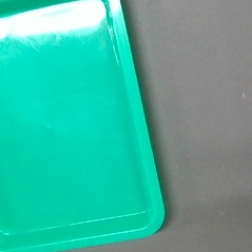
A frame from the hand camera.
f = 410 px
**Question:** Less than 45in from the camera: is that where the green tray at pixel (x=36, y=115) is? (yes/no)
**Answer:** Yes.

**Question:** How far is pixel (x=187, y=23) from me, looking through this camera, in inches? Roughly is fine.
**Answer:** The distance between the lens and pixel (x=187, y=23) is 20in.

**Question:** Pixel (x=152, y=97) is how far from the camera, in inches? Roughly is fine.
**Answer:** Pixel (x=152, y=97) has a depth from the camera of 21in.

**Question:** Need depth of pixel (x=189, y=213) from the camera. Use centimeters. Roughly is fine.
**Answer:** From the viewpoint of this photo, pixel (x=189, y=213) is 54cm away.

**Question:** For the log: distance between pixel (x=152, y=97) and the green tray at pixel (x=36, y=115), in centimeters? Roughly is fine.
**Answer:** Pixel (x=152, y=97) and the green tray at pixel (x=36, y=115) sit about 15cm from each other.

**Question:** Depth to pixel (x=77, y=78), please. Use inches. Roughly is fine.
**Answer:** From the viewpoint of this photo, pixel (x=77, y=78) is 21in away.

